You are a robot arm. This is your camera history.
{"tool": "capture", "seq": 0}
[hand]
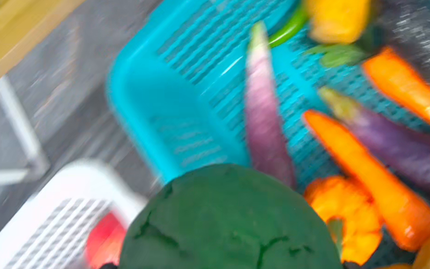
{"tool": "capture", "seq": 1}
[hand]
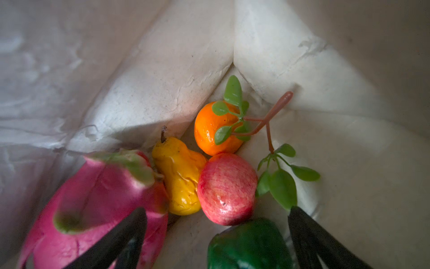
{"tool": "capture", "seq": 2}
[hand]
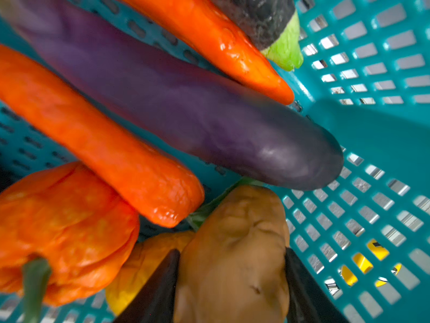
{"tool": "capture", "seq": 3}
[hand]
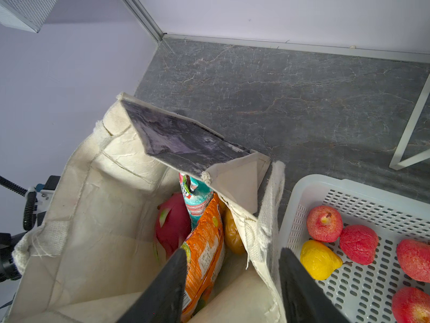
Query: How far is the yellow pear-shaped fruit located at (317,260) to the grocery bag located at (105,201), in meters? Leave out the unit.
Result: 0.351
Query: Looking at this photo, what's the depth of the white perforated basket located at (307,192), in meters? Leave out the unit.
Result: 0.278
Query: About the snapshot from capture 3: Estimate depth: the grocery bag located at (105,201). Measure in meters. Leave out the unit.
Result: 0.316
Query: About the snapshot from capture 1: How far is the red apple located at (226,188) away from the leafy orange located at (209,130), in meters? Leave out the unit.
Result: 0.059
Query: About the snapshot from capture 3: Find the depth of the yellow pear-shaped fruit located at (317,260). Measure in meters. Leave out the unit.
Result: 0.274
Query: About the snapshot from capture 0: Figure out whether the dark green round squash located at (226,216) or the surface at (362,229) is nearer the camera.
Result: dark green round squash located at (226,216)
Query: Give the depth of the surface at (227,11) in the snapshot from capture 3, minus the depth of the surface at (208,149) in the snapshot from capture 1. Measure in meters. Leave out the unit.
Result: 0.319
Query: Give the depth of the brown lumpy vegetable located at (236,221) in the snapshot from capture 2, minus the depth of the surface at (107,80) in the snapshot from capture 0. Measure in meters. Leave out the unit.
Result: -0.285
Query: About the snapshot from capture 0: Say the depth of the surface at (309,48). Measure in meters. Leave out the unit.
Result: 0.308
